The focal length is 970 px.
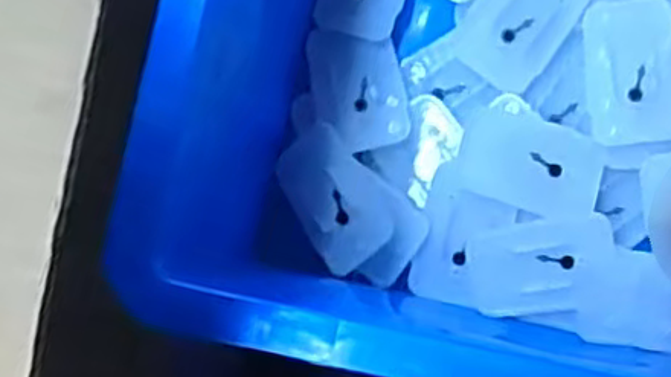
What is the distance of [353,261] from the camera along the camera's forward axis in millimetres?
475

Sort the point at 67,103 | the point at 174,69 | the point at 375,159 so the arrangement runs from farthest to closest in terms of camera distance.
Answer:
the point at 375,159
the point at 174,69
the point at 67,103

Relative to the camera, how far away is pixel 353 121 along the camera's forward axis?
0.484 metres

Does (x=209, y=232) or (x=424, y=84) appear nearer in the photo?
(x=209, y=232)

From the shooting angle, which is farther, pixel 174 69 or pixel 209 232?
pixel 209 232

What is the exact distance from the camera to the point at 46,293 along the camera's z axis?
246mm

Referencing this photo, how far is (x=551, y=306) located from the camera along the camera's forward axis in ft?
1.496

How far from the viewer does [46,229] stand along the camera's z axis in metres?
0.247

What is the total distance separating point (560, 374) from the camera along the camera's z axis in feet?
1.460

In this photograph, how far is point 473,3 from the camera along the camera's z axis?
475 millimetres

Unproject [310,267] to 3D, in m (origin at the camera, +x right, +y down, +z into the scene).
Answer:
(-0.012, 0.039, 0.484)

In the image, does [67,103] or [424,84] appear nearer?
[67,103]

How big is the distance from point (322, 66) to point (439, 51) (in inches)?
2.33

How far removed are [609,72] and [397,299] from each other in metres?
0.151

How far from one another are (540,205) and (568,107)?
0.169 ft

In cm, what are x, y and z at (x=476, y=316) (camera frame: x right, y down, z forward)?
(6.9, 6.3, 47.1)

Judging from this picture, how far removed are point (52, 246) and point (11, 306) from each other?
0.056 ft

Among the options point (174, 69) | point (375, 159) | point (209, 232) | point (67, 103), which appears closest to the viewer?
point (67, 103)

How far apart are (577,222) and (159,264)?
0.198m

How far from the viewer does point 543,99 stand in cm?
47.3

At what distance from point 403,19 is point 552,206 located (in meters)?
0.120

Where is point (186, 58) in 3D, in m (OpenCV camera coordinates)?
(-0.054, -0.048, 0.374)

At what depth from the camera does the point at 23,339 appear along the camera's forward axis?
0.244 meters
